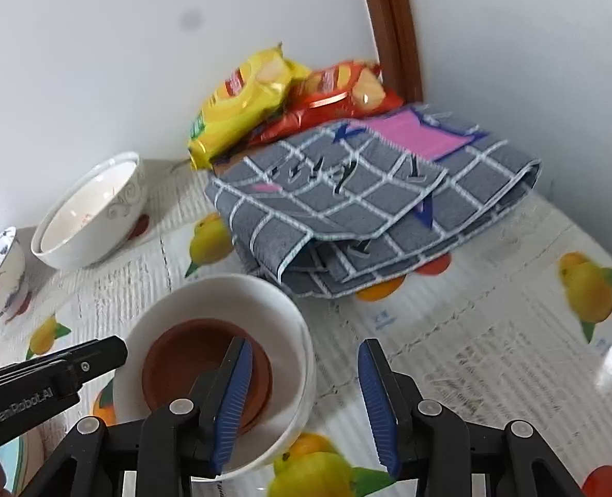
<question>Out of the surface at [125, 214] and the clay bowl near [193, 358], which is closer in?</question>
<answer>The clay bowl near [193, 358].</answer>
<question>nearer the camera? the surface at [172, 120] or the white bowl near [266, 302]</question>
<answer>The white bowl near [266, 302].</answer>
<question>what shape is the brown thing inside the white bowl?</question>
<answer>round</answer>
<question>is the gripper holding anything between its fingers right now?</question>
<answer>No, the gripper fingers are open and empty.</answer>
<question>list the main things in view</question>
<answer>bowls, chip bags, folded checked cloth, fruit-print tablecloth, gripper</answer>
